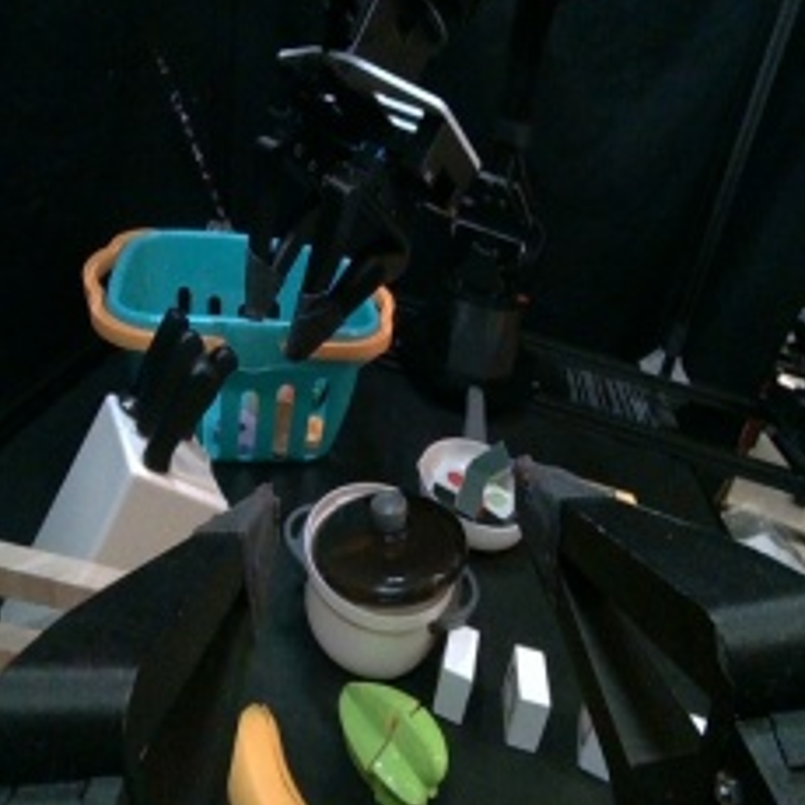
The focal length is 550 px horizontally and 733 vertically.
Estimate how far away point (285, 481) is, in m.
0.459
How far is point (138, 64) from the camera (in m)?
0.560
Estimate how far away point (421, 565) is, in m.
0.329
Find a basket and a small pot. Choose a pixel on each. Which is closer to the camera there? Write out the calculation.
Basket: pixel (271, 407), depth ≈ 43.5 cm
Small pot: pixel (376, 631), depth ≈ 32.0 cm
Depths: 32.0 < 43.5
Closer to the camera: small pot
